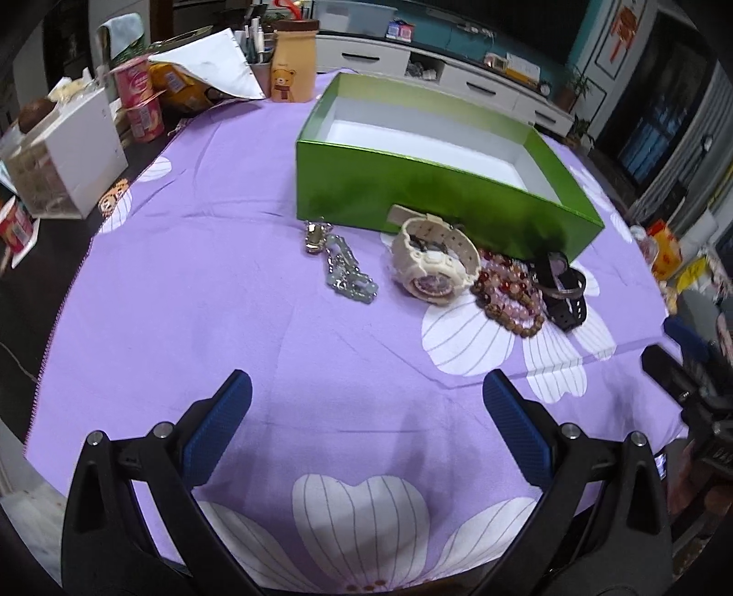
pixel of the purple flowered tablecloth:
column 229, row 298
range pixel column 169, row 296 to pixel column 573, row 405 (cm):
32.6
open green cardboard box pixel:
column 412, row 192
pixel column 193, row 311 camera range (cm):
16.4
